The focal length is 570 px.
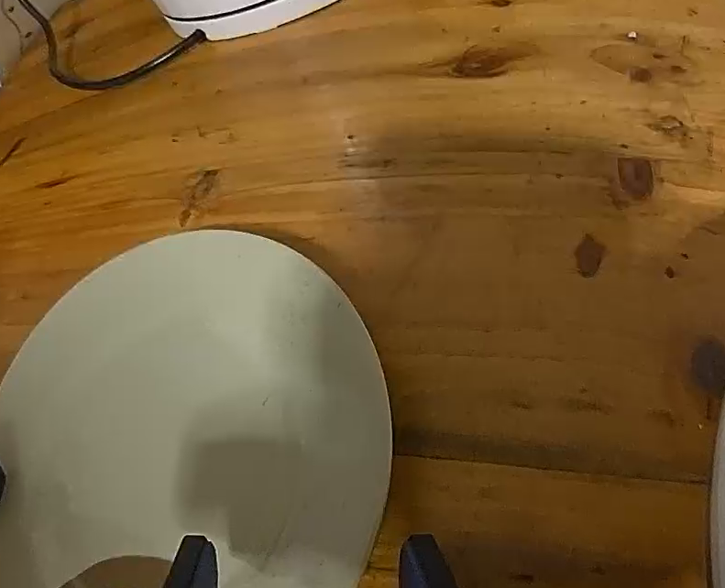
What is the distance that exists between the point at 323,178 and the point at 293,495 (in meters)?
0.114

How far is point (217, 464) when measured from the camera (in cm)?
14.7

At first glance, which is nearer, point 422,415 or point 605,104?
point 422,415

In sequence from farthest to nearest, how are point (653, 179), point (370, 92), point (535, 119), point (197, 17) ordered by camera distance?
point (197, 17) > point (370, 92) > point (535, 119) > point (653, 179)

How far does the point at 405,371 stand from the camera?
155mm

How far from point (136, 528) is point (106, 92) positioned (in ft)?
0.826

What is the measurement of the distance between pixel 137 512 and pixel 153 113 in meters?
0.197

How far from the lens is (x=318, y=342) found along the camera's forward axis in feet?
0.485

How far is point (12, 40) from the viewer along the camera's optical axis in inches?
15.02

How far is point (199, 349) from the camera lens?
0.545 ft

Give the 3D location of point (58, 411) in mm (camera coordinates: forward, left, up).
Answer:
(169, 103, -37)

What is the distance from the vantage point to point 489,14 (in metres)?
0.226

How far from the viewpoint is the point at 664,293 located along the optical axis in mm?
145

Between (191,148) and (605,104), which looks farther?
(191,148)

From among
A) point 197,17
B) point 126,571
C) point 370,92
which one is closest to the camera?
point 126,571

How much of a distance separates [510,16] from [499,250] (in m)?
0.127

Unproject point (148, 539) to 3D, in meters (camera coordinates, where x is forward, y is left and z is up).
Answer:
(0.141, 0.061, -0.069)

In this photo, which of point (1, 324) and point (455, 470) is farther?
point (1, 324)

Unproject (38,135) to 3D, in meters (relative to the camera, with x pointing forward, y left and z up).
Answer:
(0.298, 0.192, 0.107)

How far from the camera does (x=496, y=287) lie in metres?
0.160

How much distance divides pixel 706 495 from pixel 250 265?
0.142m

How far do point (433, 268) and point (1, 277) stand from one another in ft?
0.690

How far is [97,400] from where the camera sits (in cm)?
16.8
